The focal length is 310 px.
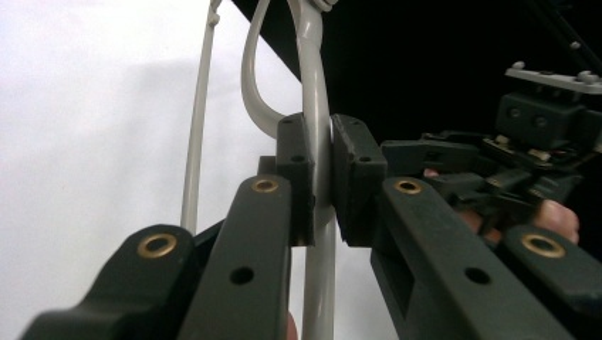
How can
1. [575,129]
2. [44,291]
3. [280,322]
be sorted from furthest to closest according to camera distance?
[575,129] → [44,291] → [280,322]

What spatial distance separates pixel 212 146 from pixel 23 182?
0.150 meters

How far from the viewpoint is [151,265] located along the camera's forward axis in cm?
5.3

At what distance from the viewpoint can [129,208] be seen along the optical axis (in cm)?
22.7

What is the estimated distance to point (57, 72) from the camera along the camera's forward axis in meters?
0.250

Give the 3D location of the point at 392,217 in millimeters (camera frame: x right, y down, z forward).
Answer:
(20, 11, 69)

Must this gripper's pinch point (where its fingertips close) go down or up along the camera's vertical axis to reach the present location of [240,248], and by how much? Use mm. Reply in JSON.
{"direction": "down", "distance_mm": 19}

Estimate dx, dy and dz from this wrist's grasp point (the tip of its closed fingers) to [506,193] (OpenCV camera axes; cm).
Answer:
(11.4, 1.8, 6.9)

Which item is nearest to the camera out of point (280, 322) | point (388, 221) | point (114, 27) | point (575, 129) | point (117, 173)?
point (280, 322)

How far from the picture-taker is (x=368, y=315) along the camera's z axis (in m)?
0.322

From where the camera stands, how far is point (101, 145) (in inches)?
9.44

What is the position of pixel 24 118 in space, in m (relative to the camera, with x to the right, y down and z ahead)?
(-0.195, -0.037, 0.216)

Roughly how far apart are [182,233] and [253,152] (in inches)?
11.41

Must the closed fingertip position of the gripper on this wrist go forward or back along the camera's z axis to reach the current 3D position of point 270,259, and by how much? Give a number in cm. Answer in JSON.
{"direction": "back", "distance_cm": 5.5}

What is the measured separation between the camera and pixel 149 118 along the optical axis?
11.14 inches

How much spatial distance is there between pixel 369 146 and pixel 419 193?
0.073 ft

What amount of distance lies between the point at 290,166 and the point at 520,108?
0.688ft

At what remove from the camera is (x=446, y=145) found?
22.6 cm

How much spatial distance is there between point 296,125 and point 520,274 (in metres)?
0.071

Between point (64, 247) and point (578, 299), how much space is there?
9.40 inches

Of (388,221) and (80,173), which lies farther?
(80,173)

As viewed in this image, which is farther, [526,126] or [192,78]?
[192,78]

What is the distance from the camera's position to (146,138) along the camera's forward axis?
0.883ft

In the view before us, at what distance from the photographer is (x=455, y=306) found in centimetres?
4.3

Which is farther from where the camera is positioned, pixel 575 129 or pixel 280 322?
pixel 575 129

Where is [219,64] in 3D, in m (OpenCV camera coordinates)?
(-0.106, -0.137, 0.398)

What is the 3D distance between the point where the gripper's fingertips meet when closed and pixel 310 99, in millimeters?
21
